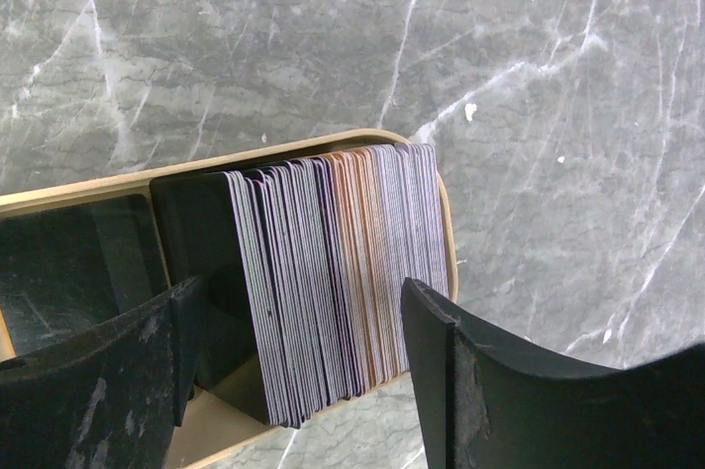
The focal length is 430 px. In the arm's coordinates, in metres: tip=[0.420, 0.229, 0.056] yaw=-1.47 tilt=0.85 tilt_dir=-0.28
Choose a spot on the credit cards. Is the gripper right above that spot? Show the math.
Credit cards: at (339, 267)
Going straight down, the gripper lands at: (304, 289)
Offset right in the picture ≈ 0.009 m
Offset up in the picture ≈ 0.008 m
Picture right, in the arm's axes = (cos(yaw), sin(yaw)) = (cos(-1.47), sin(-1.47)) = (0.101, -0.995)
Picture up, in the arm's axes = (-sin(yaw), cos(yaw)) = (0.995, 0.101)
Move = offset right · picture right + offset up · picture up = 0.009 · (0.101, -0.995) + 0.008 · (0.995, 0.101) = (0.009, -0.008) m
Target = tip + move = (0.420, 0.229) + (0.009, -0.008) = (0.429, 0.221) m
Distance to move = √(0.009² + (-0.008)²) = 0.012 m
Lined up (within 0.02 m)? 0.012 < 0.02, so yes
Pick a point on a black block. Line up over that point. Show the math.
Black block: at (65, 261)
Going straight down, the gripper lands at: (304, 289)
Offset right in the picture ≈ -0.078 m
Offset up in the picture ≈ 0.009 m
Picture right, in the arm's axes = (cos(yaw), sin(yaw)) = (cos(-1.47), sin(-1.47)) = (0.101, -0.995)
Picture up, in the arm's axes = (-sin(yaw), cos(yaw)) = (0.995, 0.101)
Move = offset right · picture right + offset up · picture up = -0.078 · (0.101, -0.995) + 0.009 · (0.995, 0.101) = (0.001, 0.079) m
Target = tip + move = (0.420, 0.229) + (0.001, 0.079) = (0.421, 0.308) m
Distance to move = √(0.001² + 0.079²) = 0.079 m
Lined up to begin with (within 0.02 m)? 0.079 ≥ 0.02, so no
